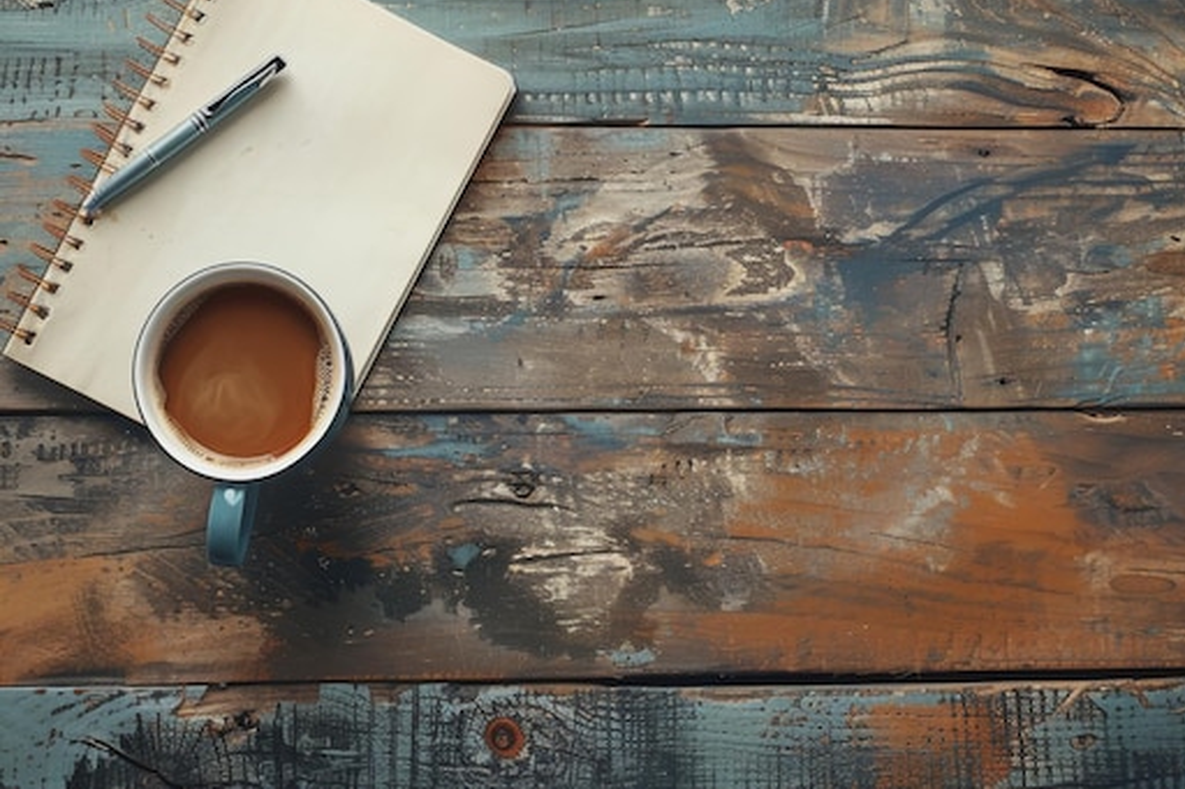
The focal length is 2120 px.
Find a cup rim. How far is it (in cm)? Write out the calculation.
Pixel: (160, 332)
Edges: (221, 480), (251, 262)
Size in pixels = √((251 − 221)² + (480 − 262)²) = 220 px
Actual size ≈ 9.1 cm
Distance from the camera = focal length × actual size / size in pixels = 2120 × 9.1 / 220 = 87.7 cm
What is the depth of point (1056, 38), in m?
0.993
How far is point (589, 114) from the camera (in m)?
0.972
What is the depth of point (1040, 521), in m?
0.955
